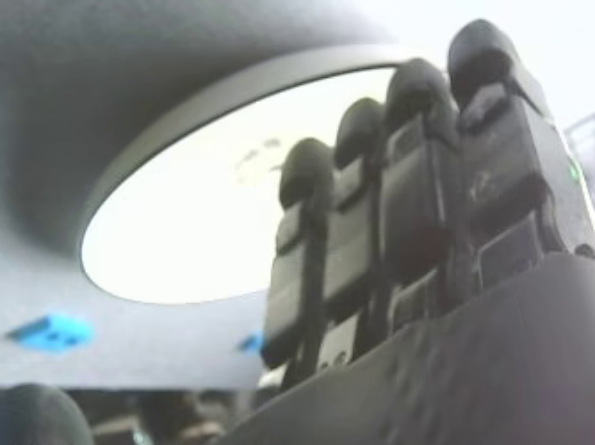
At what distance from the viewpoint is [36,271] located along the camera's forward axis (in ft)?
0.94

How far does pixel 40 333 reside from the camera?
340 mm

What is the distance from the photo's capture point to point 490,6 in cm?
23.6

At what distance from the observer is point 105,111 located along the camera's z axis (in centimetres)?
20.7

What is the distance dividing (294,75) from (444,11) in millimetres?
83

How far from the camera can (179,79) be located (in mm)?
206

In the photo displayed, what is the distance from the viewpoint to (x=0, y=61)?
0.17 m

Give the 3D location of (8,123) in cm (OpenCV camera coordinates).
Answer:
(-9.2, -3.1, 19.5)

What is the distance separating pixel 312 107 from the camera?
0.795 feet

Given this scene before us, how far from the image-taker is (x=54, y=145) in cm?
21.2

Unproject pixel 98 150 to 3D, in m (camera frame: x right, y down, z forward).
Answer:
(-0.073, -0.026, 0.224)

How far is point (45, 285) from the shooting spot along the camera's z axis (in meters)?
0.30

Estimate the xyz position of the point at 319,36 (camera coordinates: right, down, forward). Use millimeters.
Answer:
(8, -66, 213)
